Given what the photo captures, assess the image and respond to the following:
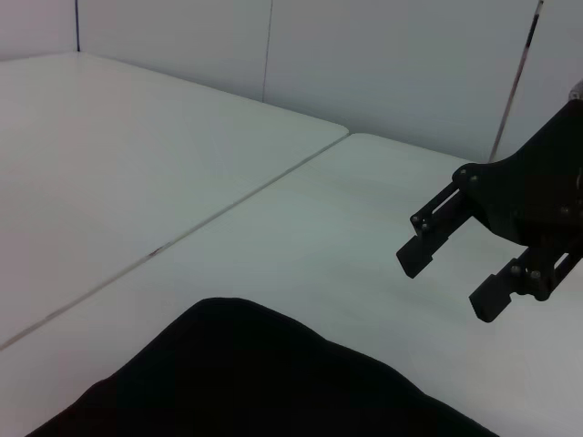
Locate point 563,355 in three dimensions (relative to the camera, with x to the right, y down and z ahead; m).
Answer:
(0.213, 0.103, 0.428)

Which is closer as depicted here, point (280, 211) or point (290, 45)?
point (280, 211)

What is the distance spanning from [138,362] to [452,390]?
0.691 feet

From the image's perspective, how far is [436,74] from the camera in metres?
0.789

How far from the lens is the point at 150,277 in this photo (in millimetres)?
456

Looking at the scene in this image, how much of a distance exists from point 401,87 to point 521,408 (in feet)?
1.796

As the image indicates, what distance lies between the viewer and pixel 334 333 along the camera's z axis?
1.376ft

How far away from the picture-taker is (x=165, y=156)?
67.7 centimetres

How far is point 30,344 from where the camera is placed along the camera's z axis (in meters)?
0.375

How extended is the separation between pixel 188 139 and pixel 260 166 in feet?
0.376

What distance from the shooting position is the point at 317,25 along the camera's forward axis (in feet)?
2.743

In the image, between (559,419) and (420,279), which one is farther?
(420,279)

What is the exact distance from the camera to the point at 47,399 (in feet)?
1.105

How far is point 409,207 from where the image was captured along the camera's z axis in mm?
632

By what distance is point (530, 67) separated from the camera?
28.95 inches

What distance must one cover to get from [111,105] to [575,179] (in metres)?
0.670

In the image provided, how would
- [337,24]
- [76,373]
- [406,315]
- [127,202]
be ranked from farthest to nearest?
1. [337,24]
2. [127,202]
3. [406,315]
4. [76,373]

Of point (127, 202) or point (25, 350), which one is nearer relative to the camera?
point (25, 350)

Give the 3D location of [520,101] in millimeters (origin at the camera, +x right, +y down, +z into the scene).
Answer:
(317, -162, 756)

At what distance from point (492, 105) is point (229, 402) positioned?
0.608 metres

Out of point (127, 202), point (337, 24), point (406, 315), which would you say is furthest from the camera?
point (337, 24)

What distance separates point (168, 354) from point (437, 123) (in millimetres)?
590

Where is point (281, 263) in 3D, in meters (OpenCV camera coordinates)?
(-0.004, 0.038, 0.497)
